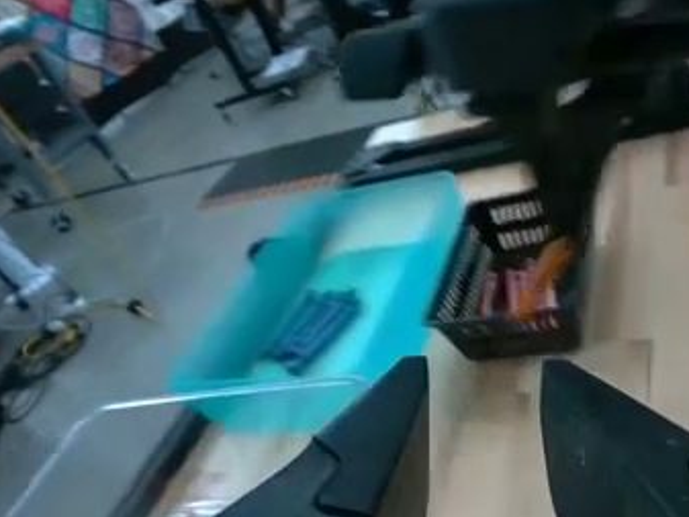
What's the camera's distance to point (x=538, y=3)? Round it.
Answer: Roughly 7 inches.
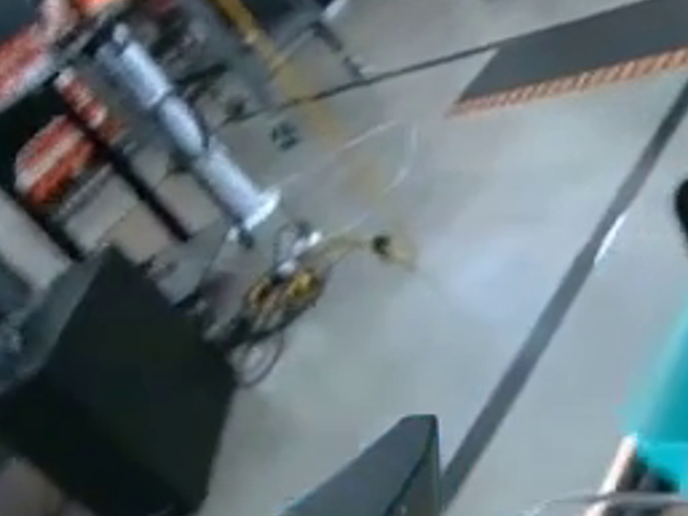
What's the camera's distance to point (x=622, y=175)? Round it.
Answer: Roughly 92 inches.
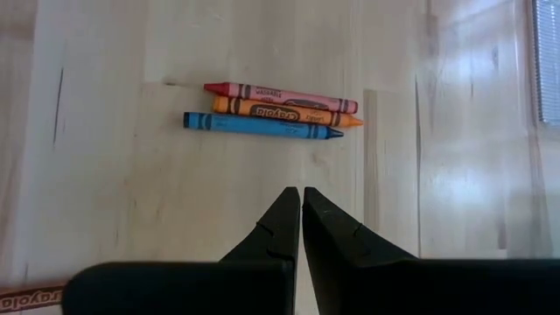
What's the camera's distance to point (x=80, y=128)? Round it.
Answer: Roughly 5 inches.
